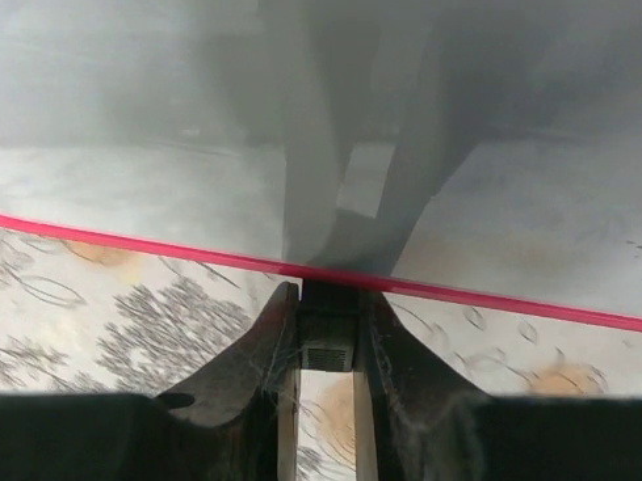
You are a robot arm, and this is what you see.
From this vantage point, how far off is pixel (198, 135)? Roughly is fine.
16 cm
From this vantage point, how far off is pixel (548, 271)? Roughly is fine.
16 cm
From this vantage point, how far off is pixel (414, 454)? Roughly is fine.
4 cm
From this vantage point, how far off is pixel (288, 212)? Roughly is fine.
16 cm
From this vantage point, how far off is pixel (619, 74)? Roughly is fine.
13 cm
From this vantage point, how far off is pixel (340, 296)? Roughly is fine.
14 cm
